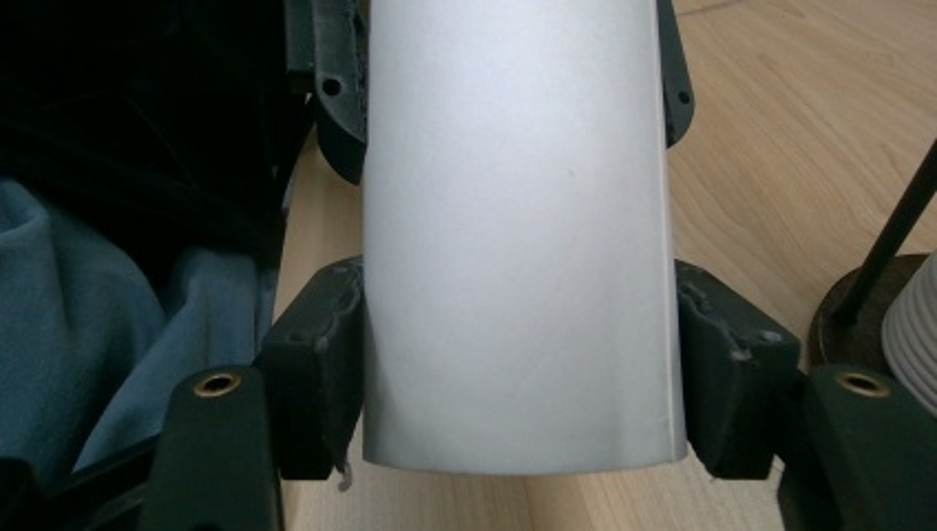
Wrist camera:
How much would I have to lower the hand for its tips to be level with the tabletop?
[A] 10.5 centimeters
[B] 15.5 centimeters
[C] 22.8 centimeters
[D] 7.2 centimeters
A

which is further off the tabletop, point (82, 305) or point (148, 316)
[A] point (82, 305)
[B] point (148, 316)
A

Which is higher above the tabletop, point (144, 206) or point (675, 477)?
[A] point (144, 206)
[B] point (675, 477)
A

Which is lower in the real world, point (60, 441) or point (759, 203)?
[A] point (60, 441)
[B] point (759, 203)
B

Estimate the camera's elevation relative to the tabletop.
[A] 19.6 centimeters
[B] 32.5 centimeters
A

